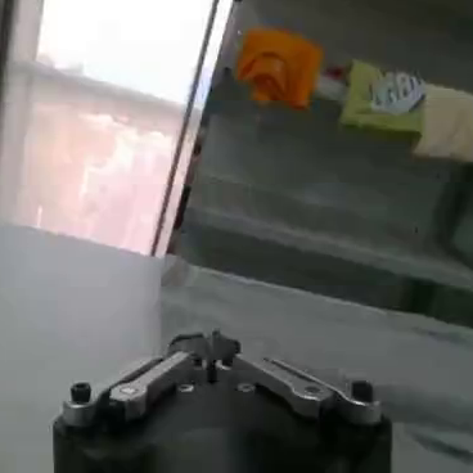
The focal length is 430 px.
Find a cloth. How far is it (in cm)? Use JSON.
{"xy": [279, 59], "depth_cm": 92.6}
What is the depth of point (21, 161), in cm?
159.8
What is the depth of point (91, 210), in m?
1.64
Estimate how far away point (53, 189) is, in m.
1.63
